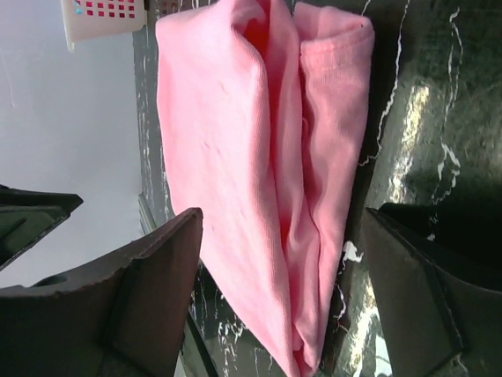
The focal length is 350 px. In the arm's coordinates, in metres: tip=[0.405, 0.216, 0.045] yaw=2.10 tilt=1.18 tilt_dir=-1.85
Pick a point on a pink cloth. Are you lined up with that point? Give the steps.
Pink cloth: pixel (262, 90)
Going straight down, the gripper lands at: (324, 207)
Gap right in the image ≈ -0.005 m
Gap up in the image ≈ 0.053 m
Image right, in the arm's axes = (cos(yaw), sin(yaw)) = (cos(2.10), sin(2.10)) = (-0.505, 0.863)
Image up, in the arm's axes = (-sin(yaw), cos(yaw)) = (-0.863, -0.505)
Move = gap right * image right + gap up * image up = -0.005 * (-0.505, 0.863) + 0.053 * (-0.863, -0.505) = (-0.043, -0.031) m
Goal = tip + move = (0.405, 0.216) + (-0.043, -0.031) = (0.362, 0.185) m
Distance to move = sqrt((-0.043)^2 + (-0.031)^2) = 0.053 m
Lined up (within 0.02 m)? 0.053 >= 0.02, so no
